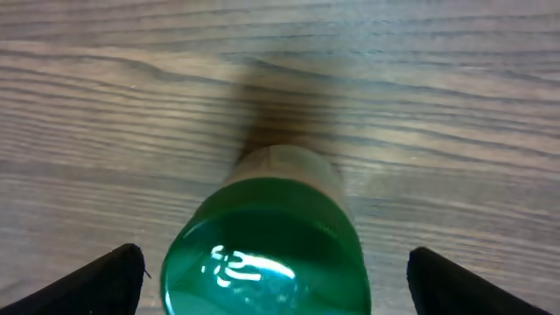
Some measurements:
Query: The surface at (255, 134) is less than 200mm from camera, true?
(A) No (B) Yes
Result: B
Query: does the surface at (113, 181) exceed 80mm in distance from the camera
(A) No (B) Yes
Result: B
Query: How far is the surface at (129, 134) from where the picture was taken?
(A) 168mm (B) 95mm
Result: A
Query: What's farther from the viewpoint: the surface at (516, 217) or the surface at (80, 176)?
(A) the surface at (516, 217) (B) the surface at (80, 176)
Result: B
